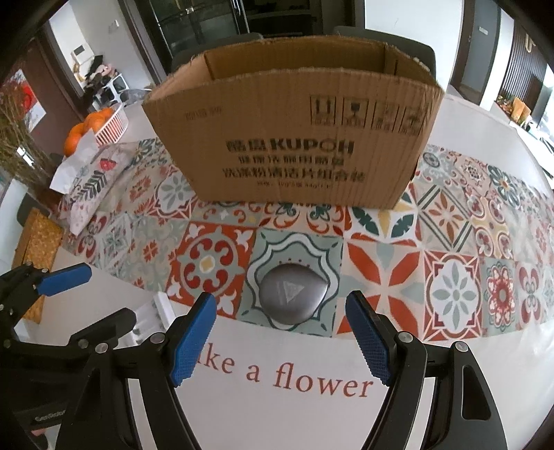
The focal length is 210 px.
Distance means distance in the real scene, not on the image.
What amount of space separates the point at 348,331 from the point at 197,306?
13.9 cm

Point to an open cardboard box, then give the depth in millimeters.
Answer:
(294,138), 152 millimeters

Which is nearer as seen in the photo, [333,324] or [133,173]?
[333,324]

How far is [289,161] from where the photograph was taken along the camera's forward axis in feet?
0.582

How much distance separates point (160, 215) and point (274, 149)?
7.84 inches

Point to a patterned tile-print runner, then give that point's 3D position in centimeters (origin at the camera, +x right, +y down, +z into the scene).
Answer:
(450, 242), at (20.1, 0.5, 19.4)

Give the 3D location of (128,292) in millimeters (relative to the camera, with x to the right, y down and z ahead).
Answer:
(-199, 71, 223)

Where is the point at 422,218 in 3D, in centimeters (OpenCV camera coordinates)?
(17.0, -2.4, 21.3)

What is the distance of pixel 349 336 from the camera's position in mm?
174

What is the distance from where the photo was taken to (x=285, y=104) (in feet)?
0.410

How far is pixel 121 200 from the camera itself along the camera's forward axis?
0.303 metres

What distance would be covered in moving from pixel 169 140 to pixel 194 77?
103 mm

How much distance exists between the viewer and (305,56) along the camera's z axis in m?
0.188

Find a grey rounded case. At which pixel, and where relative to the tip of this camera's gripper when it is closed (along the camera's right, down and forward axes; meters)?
(293,294), offset (0.010, 0.010, 0.042)

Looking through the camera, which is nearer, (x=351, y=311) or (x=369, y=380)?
(x=351, y=311)

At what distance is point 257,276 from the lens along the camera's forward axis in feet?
0.696

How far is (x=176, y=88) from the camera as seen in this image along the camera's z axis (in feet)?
0.529

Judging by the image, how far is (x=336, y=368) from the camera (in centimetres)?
16.3

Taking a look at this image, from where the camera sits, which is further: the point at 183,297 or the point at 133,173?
the point at 133,173

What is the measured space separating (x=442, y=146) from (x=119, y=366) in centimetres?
44.9
